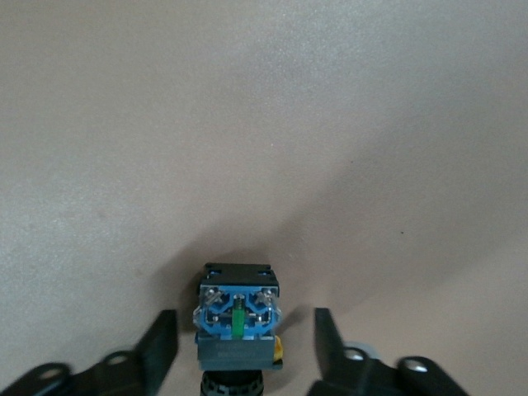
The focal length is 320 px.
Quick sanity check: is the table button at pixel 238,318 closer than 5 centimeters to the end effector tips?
Yep
